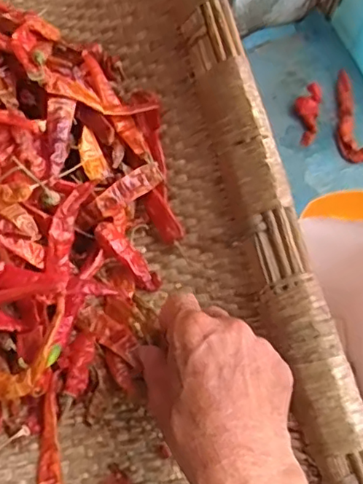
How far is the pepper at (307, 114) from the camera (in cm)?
93.8
